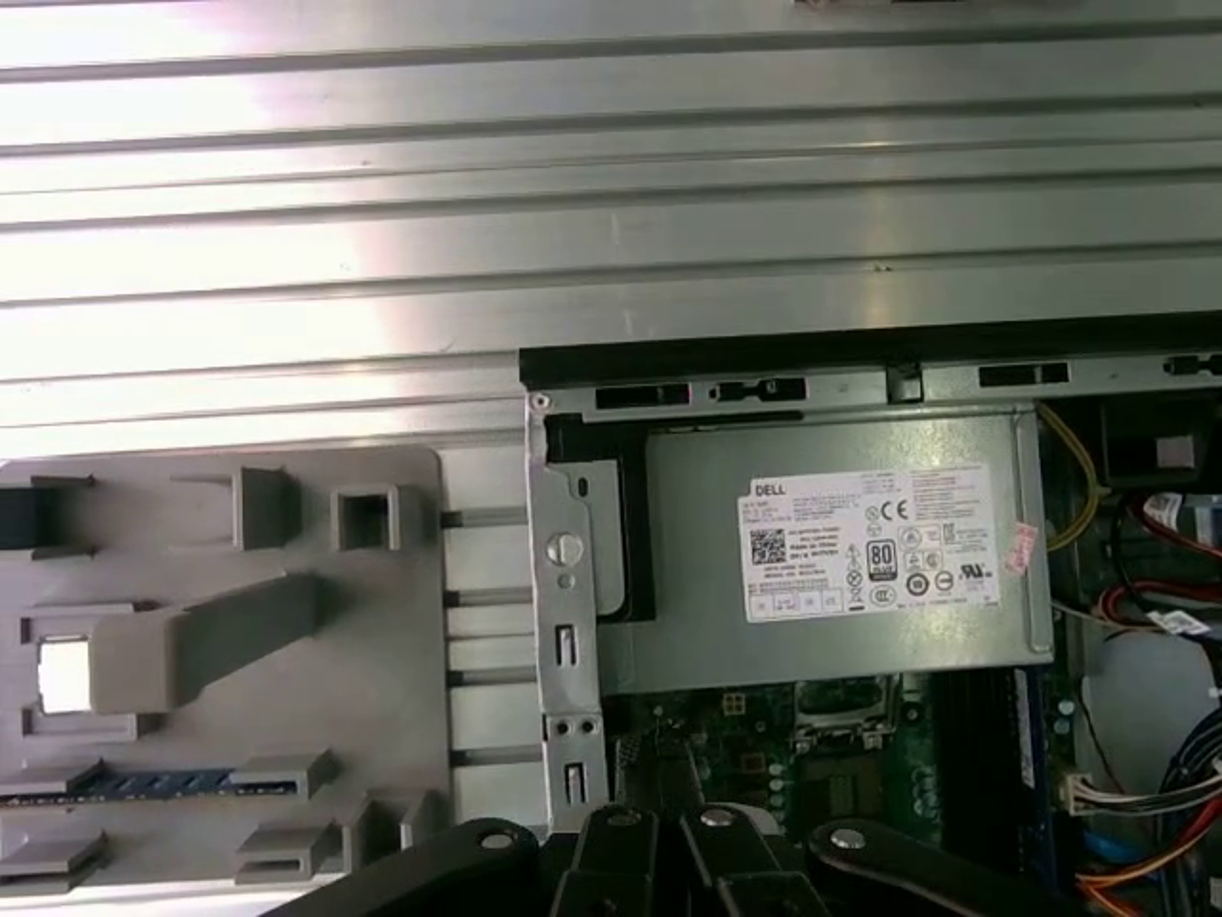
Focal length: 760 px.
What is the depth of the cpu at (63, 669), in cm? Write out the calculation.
Physical size ~ 3.6 cm
Endpoints: (61, 636), (66, 713)
Apparent size = sqrt((66 - 61)**2 + (713 - 636)**2) = 77 px
Depth = focal length * physical size / apparent size = 760 * 3.6 / 77 = 35.5 cm
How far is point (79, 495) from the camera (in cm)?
37.0
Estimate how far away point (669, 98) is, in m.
0.390
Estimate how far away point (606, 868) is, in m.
0.094
